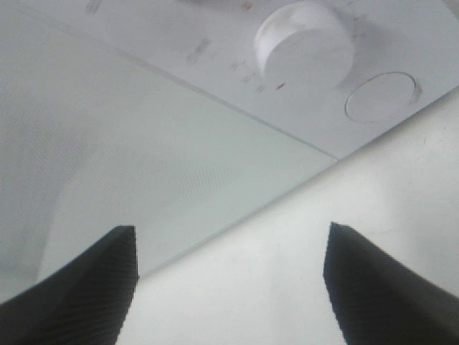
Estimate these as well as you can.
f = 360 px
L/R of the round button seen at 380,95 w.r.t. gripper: Right
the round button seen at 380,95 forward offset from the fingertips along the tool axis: 3.1 in
